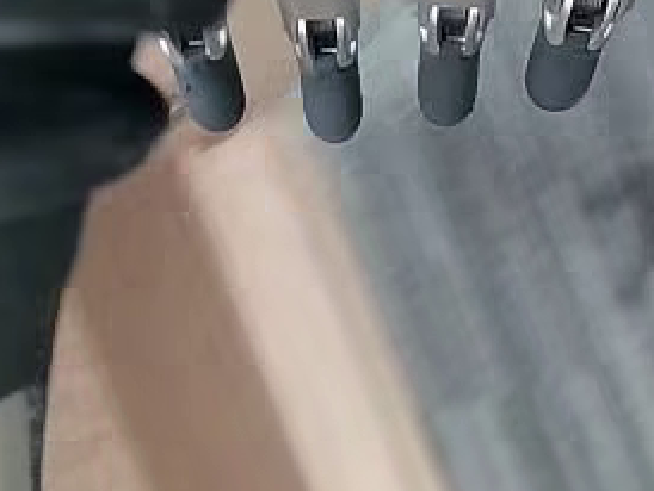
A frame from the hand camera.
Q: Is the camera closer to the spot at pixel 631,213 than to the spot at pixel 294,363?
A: yes
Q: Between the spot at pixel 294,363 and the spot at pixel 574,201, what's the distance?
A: 30cm
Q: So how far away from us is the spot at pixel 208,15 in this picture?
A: 7cm
